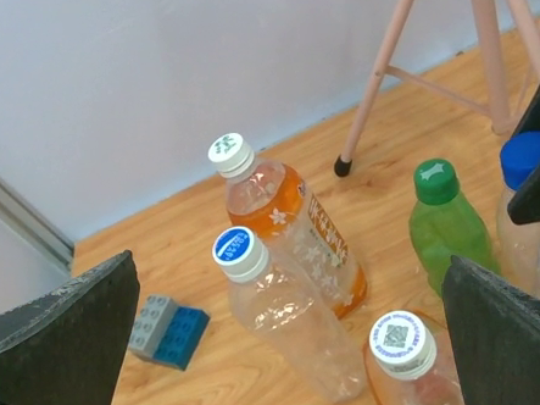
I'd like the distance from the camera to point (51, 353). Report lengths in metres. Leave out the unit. 0.096
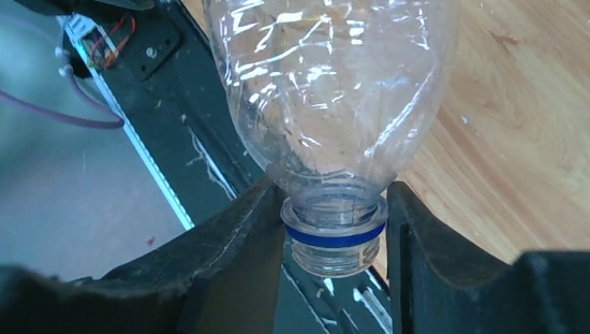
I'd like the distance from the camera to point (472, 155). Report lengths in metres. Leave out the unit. 0.355
